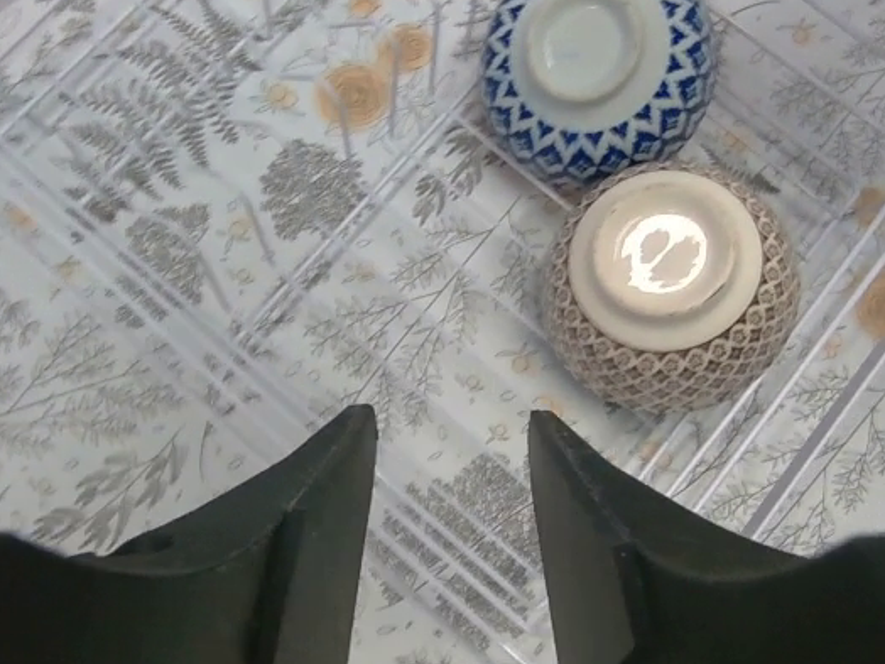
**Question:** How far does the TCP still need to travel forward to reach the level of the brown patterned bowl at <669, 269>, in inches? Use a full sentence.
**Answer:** Along the gripper's pointing direction, the brown patterned bowl at <669, 269> lies ahead of the fingertips by 4.0 inches.

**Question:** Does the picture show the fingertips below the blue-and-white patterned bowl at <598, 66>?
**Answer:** Yes.

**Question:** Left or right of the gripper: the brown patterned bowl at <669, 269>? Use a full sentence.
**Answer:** The side of the gripper that the brown patterned bowl at <669, 269> is on is the right.

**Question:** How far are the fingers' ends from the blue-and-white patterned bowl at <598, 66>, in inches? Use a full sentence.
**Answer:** The separation between the fingertips and the blue-and-white patterned bowl at <598, 66> measures 7.8 inches.

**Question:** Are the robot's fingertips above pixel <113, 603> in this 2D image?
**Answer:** Yes.

